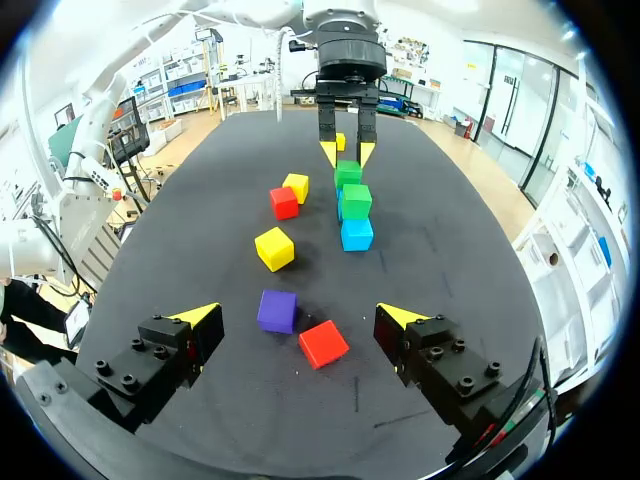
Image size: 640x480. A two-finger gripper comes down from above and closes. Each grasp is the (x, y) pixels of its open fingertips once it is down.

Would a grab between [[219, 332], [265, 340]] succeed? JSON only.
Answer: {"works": false, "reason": "slips"}

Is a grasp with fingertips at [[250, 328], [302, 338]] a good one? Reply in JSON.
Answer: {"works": false, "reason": "blocked"}

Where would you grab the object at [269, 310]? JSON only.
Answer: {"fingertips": [[252, 313], [307, 319]]}

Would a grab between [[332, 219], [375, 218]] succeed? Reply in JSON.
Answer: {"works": true}

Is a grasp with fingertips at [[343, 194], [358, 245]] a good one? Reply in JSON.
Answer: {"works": true}

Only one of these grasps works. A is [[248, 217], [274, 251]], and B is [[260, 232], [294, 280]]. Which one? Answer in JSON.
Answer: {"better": "B", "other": "finger_hits_object"}

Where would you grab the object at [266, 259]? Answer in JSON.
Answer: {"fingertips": [[255, 266], [294, 243]]}

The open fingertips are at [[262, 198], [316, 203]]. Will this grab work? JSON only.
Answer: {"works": true}

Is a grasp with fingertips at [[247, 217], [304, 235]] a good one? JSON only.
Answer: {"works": false, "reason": "misses"}

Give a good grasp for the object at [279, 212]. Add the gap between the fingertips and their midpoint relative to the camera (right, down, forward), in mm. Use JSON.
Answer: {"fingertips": [[268, 197], [309, 205]], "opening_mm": 62, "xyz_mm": [-25, -45, 299]}

